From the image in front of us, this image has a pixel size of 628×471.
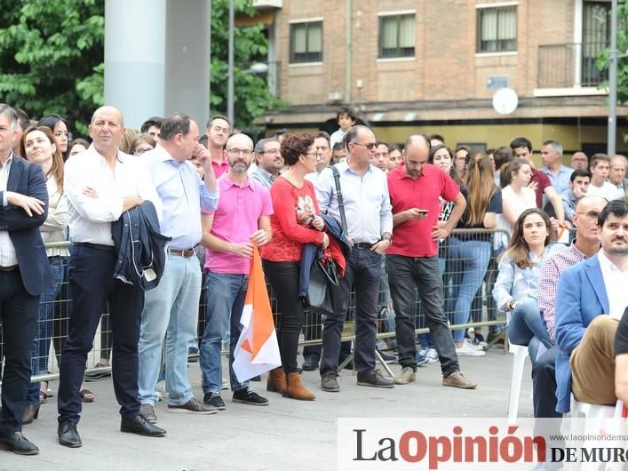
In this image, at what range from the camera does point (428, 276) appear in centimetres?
1102

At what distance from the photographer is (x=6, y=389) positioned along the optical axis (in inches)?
305

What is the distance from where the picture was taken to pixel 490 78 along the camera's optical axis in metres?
36.4

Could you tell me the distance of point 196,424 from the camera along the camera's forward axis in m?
8.89

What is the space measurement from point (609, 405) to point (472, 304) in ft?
22.7

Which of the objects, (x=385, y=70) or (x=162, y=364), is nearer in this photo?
(x=162, y=364)

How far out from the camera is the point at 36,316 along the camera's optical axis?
26.0ft

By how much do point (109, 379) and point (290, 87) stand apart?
30.7 meters

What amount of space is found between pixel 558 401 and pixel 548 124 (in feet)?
97.6

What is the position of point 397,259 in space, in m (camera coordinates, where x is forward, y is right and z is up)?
(10.98, 0.75, -0.22)

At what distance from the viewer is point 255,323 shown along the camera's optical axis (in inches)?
380

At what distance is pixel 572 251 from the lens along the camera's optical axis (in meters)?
7.74

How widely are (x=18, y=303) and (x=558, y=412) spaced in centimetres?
344

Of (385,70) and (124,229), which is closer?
(124,229)

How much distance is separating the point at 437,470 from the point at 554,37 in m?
29.8

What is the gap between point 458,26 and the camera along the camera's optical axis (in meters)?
36.8

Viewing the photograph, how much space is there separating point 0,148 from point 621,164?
10.6m

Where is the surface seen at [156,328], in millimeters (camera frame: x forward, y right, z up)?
(8800, -1136, -671)

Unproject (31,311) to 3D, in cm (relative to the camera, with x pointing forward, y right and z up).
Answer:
(777, -180, -48)

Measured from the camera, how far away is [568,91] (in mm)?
35780

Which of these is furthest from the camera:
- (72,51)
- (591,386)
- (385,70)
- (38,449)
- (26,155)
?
(385,70)

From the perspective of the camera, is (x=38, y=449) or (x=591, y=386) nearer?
(x=591, y=386)

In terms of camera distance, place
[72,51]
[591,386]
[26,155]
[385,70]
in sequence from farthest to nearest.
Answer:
1. [385,70]
2. [72,51]
3. [26,155]
4. [591,386]
